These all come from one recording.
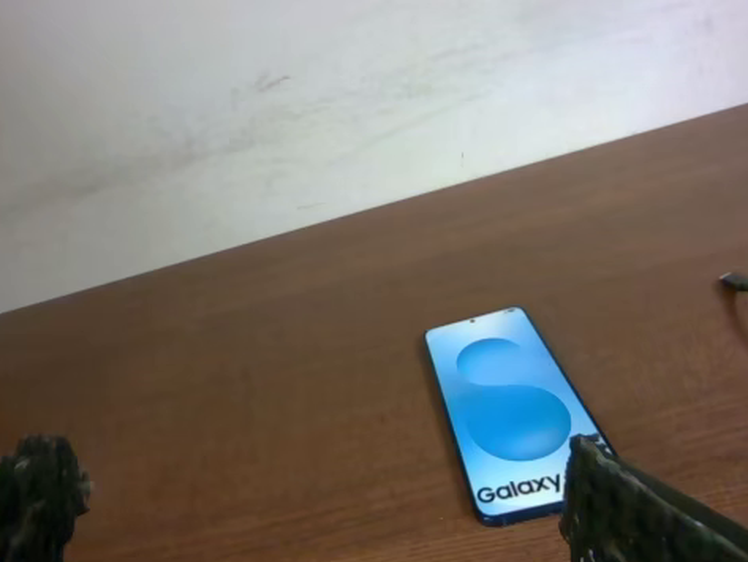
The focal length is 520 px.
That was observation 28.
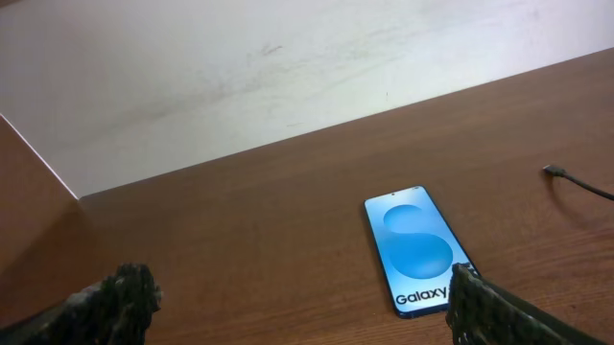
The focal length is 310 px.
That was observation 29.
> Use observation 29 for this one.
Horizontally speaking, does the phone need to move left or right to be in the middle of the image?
left
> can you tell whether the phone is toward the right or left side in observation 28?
right
